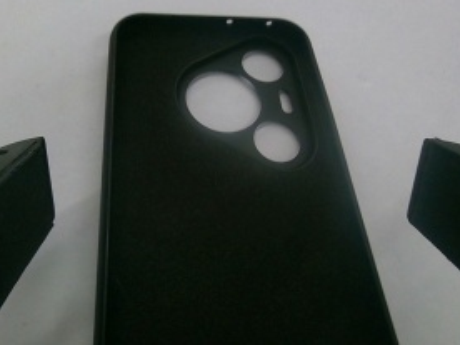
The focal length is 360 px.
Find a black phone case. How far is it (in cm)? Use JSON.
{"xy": [237, 265], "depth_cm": 10.7}
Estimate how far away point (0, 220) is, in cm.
6.8
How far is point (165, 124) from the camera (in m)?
0.13
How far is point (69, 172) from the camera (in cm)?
11.8
